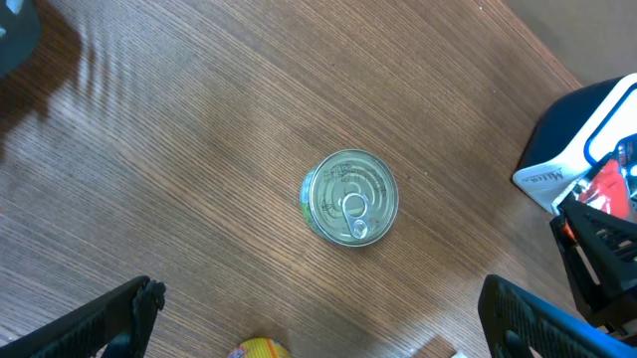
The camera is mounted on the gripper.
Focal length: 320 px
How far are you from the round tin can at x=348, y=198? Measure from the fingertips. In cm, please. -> Around 15.9 cm, I'd say.
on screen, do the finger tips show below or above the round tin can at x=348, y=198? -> The finger tips appear below the round tin can at x=348, y=198 in the image.
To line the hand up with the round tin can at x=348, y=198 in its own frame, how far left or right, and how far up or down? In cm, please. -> Go 2.4 cm right and 5.1 cm down.
